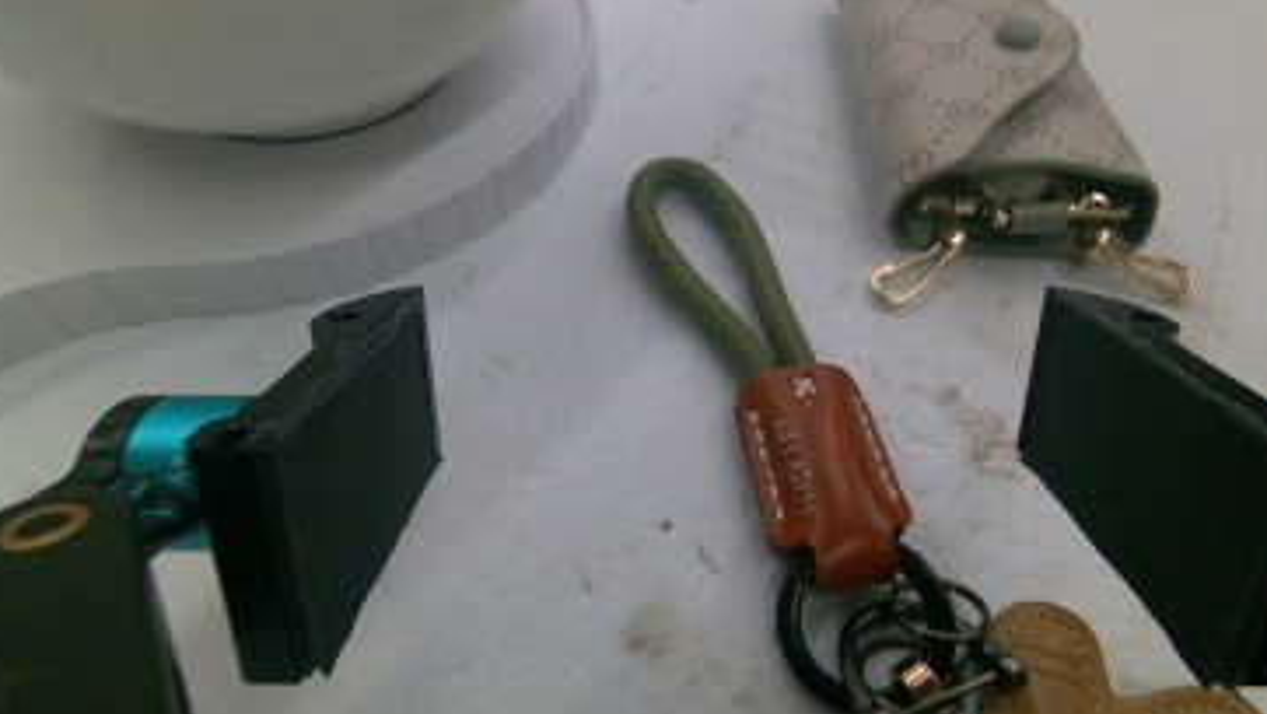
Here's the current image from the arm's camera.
- In the image, is the beige patterned fabric key pouch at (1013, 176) down or up with respect to the tan leather charm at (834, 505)?
- Up
- Which way should someone move the beige patterned fabric key pouch so it appears centred left-to-right in the photo, with the camera unchanged?
- Left
- Does the tan leather charm span less than 4.4 centimetres in width? Write 1 for yes and 0 for no.
- 1
